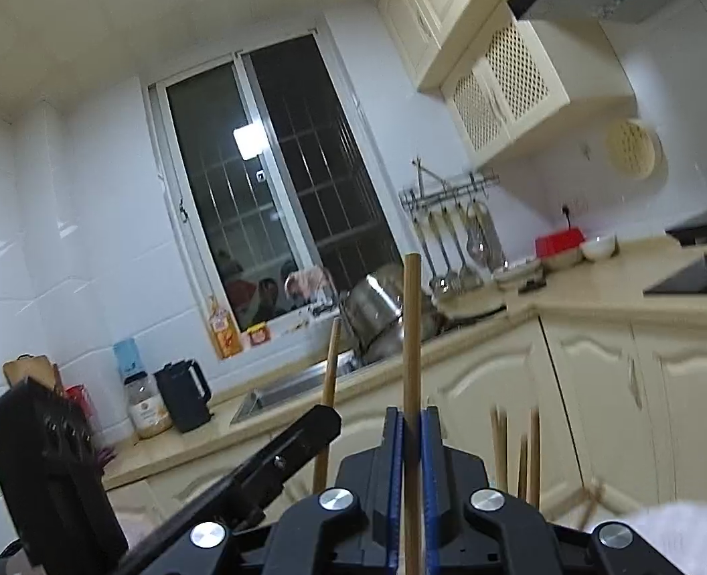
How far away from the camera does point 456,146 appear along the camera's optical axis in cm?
179.9

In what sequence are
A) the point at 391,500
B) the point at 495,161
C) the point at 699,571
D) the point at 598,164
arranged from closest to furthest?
the point at 391,500
the point at 699,571
the point at 598,164
the point at 495,161

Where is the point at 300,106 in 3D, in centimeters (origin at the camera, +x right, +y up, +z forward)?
(-27.0, 85.8, 183.0)

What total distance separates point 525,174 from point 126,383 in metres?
2.019

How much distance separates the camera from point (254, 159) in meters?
1.809

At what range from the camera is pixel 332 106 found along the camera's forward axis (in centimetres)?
184.3

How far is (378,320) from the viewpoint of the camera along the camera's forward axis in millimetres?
1405

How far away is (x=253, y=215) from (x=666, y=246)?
1.677 metres

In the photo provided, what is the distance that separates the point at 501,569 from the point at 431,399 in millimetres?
1139

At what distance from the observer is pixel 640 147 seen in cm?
110.6

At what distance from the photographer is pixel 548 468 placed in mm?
1186

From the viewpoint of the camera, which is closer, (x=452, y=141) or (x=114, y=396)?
(x=114, y=396)

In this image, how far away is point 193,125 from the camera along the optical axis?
1.785m

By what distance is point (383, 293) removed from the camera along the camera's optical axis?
1429mm

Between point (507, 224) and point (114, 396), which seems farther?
point (507, 224)

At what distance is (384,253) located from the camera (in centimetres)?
185.9

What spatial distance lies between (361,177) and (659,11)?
1.418 m

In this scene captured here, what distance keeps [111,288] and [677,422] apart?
2.003m

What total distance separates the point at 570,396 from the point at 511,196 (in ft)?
3.401

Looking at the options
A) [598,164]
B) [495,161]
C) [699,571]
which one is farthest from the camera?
[495,161]

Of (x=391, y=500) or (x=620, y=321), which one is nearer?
(x=391, y=500)

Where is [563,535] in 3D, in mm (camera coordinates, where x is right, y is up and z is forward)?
(40, -49, 63)

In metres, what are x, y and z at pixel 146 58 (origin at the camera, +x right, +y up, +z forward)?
(-1.065, 1.132, 1.636)
